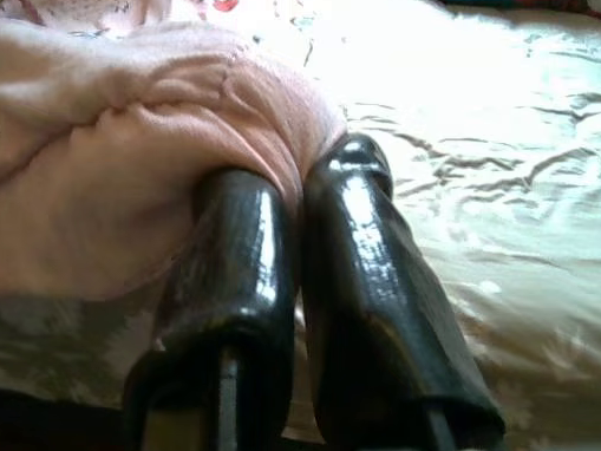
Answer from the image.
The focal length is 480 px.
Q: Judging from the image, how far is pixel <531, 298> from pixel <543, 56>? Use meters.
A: 0.594
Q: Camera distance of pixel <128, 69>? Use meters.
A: 0.093
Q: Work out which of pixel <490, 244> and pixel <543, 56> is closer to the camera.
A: pixel <490, 244>
